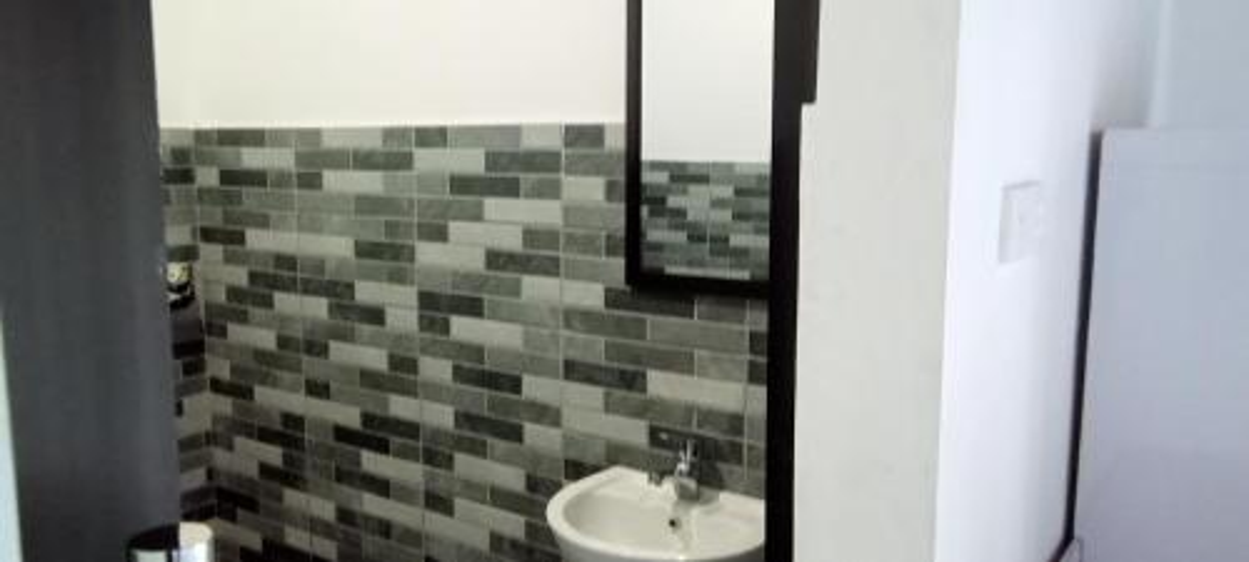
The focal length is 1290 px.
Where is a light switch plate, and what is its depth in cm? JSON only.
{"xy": [1020, 221], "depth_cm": 187.9}
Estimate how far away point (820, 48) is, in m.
1.702
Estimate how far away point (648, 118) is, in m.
2.738
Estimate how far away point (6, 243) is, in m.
1.169
